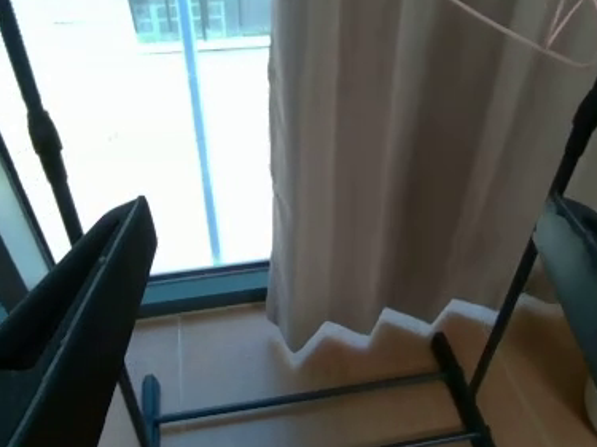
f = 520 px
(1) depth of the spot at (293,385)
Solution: 133.2 centimetres.
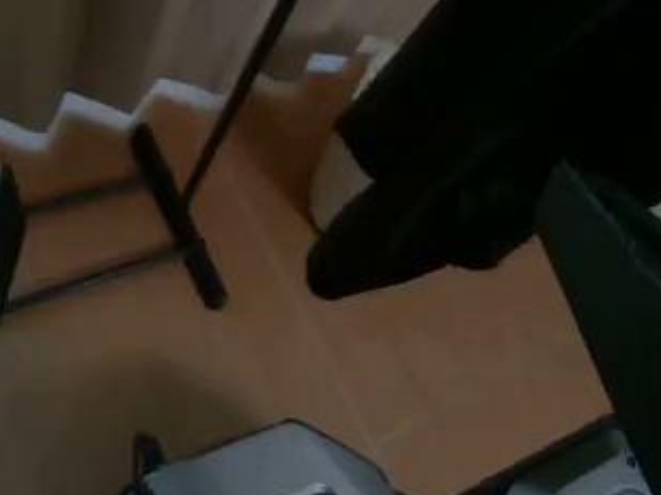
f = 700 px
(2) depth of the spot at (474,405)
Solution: 150.1 centimetres.
